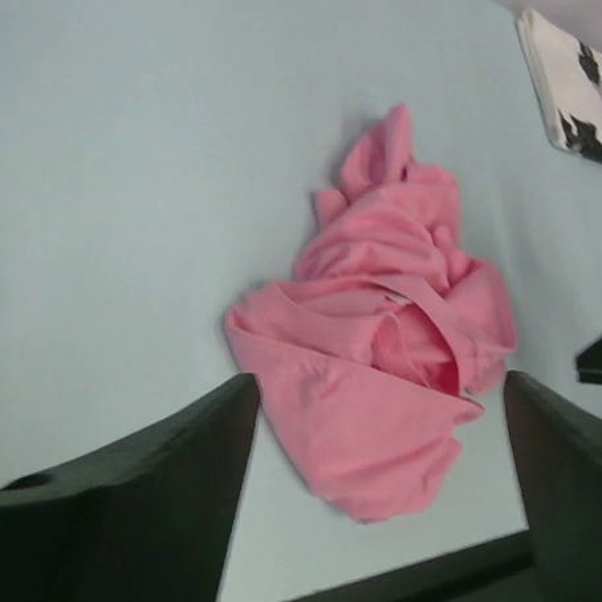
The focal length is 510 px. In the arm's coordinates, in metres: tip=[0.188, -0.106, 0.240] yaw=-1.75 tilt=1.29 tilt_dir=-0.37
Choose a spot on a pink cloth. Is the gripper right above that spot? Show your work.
Pink cloth: at (363, 350)
Where the gripper would land: (176, 448)
Offset right in the image ~ 0.108 m
Offset up in the image ~ 0.069 m
Image right, in the arm's axes = (cos(yaw), sin(yaw)) = (cos(-1.75), sin(-1.75)) = (-0.178, -0.984)
Image up, in the arm's axes = (-sin(yaw), cos(yaw)) = (0.984, -0.178)
Move = offset right * image right + offset up * image up = 0.108 * (-0.178, -0.984) + 0.069 * (0.984, -0.178) = (0.049, -0.119) m
Goal = tip + move = (0.188, -0.106) + (0.049, -0.119) = (0.237, -0.225) m
Length of the move = sqrt(0.049**2 + (-0.119)**2) = 0.129 m
Lined up (within 0.02 m)? 0.129 >= 0.02, so no
